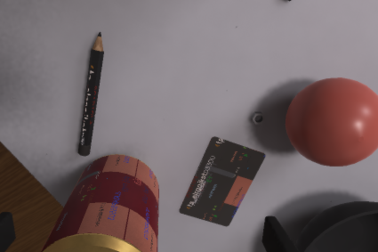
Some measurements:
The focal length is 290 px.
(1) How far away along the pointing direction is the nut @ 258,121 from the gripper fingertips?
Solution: Ignoring sideways offset, the nut @ 258,121 is ahead of the fingertips along the gripper's pointing direction by 13.6 cm.
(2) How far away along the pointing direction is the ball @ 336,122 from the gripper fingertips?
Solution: Ignoring sideways offset, the ball @ 336,122 is ahead of the fingertips along the gripper's pointing direction by 7.7 cm.
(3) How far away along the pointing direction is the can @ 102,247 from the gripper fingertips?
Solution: Ignoring sideways offset, the can @ 102,247 is ahead of the fingertips along the gripper's pointing direction by 2.7 cm.
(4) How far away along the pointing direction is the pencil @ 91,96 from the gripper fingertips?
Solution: Ignoring sideways offset, the pencil @ 91,96 is ahead of the fingertips along the gripper's pointing direction by 12.3 cm.
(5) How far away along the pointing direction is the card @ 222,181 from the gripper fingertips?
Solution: Ignoring sideways offset, the card @ 222,181 is ahead of the fingertips along the gripper's pointing direction by 14.1 cm.
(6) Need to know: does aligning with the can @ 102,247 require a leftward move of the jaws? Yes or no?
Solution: yes
